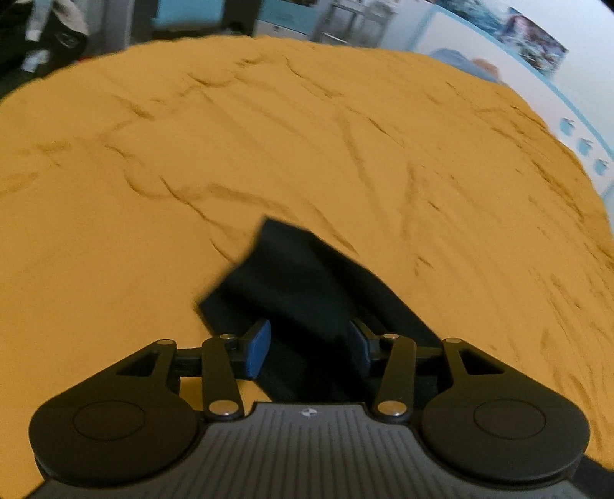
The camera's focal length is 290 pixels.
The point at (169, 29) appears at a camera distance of 116.0 centimeters.
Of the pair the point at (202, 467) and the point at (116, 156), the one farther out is the point at (116, 156).
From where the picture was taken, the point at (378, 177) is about 36.0 centimeters away.
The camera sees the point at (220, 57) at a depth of 38.7 centimeters.
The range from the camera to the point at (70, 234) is 16.8 centimeters.
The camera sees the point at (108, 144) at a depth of 23.2 centimeters.
